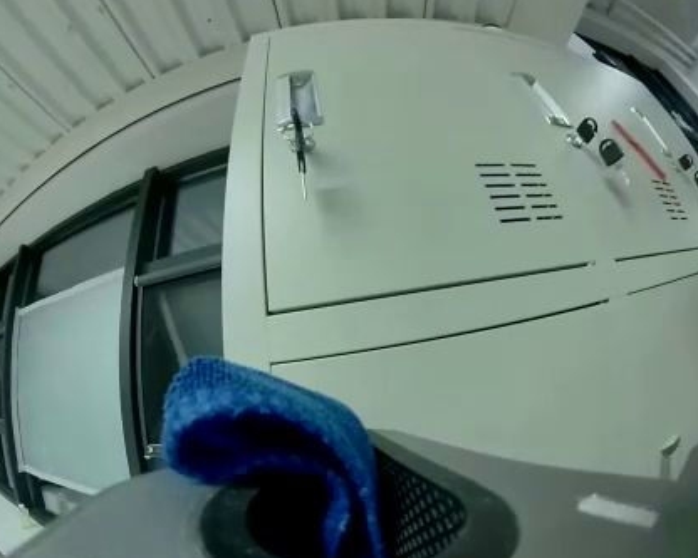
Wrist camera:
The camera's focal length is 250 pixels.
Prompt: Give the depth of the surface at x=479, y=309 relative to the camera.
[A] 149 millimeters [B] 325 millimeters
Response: A

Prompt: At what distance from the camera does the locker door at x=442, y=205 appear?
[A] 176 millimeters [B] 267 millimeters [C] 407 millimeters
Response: A

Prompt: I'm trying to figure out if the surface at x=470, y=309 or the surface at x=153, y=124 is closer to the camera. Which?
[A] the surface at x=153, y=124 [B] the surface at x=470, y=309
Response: B

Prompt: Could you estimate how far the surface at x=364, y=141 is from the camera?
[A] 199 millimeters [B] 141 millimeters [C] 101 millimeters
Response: A

